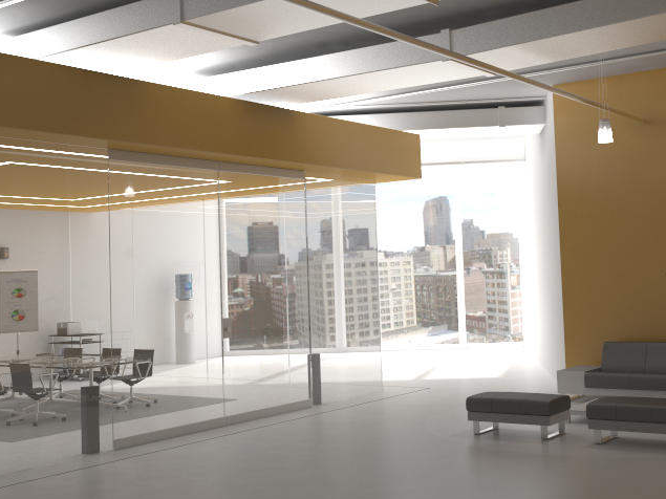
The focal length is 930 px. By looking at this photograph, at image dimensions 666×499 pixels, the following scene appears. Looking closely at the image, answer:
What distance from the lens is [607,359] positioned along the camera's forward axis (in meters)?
12.6

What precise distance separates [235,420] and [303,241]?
2.69 m

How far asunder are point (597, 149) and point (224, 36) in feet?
21.4

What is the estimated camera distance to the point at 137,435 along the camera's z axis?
10538mm

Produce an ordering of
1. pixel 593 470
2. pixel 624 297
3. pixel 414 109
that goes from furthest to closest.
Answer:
pixel 414 109
pixel 624 297
pixel 593 470

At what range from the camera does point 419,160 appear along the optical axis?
47.8 ft

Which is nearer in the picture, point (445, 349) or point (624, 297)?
point (624, 297)

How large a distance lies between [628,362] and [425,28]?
5.40m

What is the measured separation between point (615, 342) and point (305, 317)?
427 cm

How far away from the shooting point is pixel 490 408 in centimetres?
1007

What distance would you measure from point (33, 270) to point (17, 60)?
210cm

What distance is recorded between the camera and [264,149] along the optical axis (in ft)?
38.3

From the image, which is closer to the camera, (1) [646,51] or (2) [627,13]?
(2) [627,13]

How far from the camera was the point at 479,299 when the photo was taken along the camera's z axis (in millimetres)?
21574

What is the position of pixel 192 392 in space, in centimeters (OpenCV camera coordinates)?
(-166, 170, 1123)

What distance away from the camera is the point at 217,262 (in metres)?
11.6

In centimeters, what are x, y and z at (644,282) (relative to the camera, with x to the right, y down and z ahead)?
(432, 46, 1271)

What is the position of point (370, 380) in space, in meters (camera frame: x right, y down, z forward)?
(0.58, 1.97, 14.12)

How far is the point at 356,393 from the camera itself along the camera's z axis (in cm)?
1381

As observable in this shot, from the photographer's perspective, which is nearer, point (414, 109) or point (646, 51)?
point (646, 51)

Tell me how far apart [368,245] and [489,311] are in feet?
26.5

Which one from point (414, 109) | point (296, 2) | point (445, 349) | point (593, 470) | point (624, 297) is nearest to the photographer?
point (296, 2)

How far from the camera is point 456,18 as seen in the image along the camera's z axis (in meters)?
9.82
